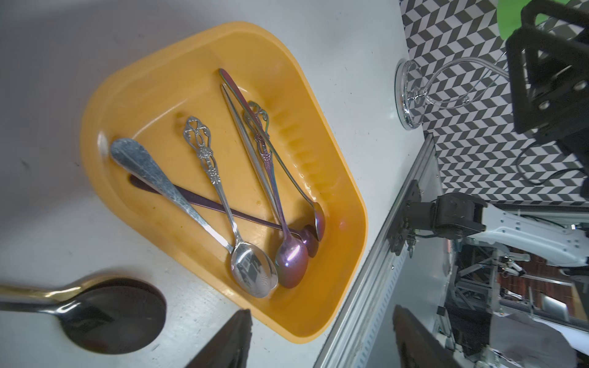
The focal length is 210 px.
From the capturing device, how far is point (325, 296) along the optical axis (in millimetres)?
238

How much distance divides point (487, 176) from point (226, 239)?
74.9 centimetres

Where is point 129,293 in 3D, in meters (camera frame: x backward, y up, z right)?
(-0.146, -0.064, -0.130)

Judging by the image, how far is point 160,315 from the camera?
0.157 metres

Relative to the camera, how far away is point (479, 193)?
66.5 cm

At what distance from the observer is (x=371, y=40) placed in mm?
414

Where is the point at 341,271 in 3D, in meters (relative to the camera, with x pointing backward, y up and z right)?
(-0.252, -0.084, 0.037)

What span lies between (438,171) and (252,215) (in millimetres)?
669

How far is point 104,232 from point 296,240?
166 millimetres

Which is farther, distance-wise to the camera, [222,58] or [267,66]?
[267,66]

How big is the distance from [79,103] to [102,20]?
58 millimetres

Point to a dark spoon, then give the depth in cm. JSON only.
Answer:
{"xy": [114, 316], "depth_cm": 14.1}

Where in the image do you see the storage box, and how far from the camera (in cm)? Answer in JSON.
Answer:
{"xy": [105, 105], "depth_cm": 10.5}

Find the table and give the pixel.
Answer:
[48,223]

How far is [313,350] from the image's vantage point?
1.032 ft

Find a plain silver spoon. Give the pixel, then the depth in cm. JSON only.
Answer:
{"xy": [179, 197], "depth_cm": 17.0}

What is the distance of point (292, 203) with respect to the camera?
26.8 cm

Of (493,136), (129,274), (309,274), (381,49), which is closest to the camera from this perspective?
(129,274)

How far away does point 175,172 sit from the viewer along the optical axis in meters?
0.174

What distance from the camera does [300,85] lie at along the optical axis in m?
0.203

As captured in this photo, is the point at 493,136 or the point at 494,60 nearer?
the point at 494,60
